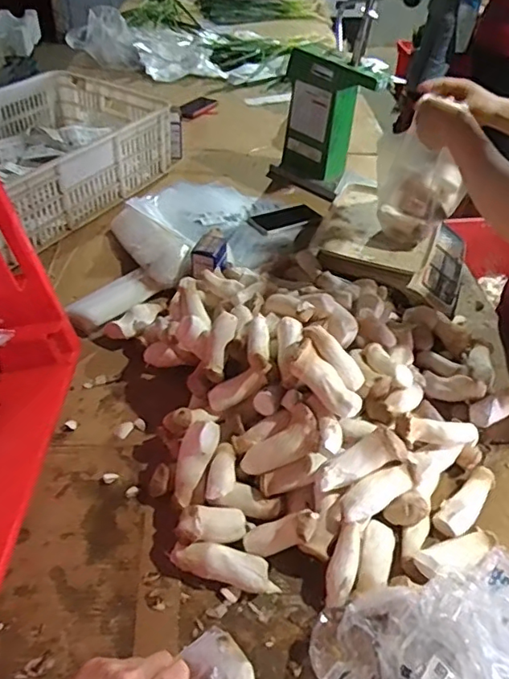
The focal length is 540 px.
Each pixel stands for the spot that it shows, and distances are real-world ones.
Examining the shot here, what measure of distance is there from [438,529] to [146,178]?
96.9 centimetres

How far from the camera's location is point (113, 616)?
604 mm

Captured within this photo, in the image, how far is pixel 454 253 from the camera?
3.534ft

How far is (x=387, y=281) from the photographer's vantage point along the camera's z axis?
98.6 centimetres

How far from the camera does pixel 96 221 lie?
1154mm

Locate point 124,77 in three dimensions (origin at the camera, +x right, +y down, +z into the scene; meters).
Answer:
(-0.445, -0.895, 1.801)

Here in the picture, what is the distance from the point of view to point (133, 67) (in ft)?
5.928

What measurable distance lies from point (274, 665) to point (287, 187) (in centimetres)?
103.0

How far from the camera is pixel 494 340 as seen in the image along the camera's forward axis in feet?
3.140

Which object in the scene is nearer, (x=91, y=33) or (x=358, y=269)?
(x=358, y=269)

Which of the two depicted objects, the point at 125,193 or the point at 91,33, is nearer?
the point at 125,193

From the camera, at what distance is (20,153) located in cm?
126.8

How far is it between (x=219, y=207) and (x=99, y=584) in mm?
807

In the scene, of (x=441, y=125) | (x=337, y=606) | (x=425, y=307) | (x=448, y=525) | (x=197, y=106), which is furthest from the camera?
(x=197, y=106)

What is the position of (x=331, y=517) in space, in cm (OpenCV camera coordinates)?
(9.1, 21.0, 65.2)

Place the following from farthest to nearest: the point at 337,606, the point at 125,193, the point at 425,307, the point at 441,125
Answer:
1. the point at 125,193
2. the point at 425,307
3. the point at 441,125
4. the point at 337,606

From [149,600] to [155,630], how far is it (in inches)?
1.25

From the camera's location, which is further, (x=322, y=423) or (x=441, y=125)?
(x=441, y=125)

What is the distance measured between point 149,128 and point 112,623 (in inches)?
38.66

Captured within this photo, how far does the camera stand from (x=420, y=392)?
742mm

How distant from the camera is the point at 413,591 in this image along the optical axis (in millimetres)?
553

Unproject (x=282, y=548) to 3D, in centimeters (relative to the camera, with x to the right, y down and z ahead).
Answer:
(3.2, 24.2, 64.2)

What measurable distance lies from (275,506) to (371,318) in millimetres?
315
